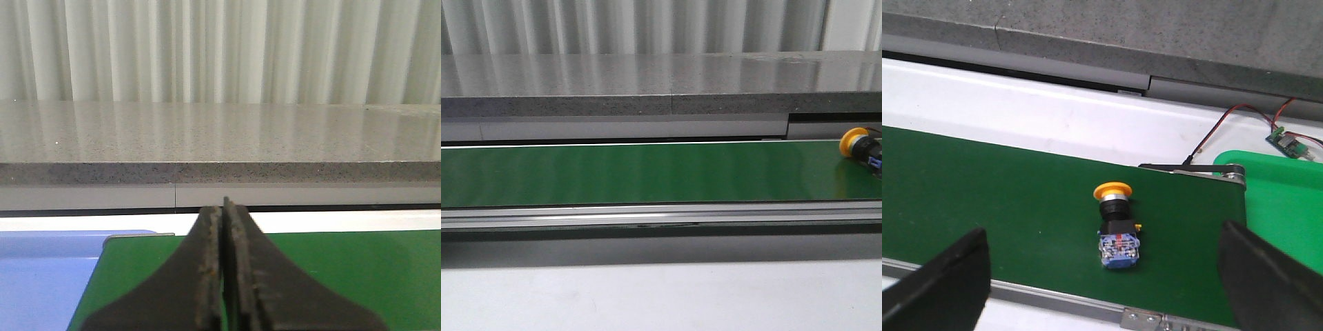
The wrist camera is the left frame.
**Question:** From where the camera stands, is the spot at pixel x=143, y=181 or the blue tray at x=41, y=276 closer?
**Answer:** The blue tray at x=41, y=276.

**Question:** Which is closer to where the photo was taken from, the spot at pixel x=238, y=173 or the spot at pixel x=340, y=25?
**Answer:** The spot at pixel x=238, y=173.

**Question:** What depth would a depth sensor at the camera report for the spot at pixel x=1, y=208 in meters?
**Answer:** About 0.561 m.

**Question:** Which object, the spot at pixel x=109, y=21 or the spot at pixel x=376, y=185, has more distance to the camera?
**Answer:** The spot at pixel x=109, y=21.

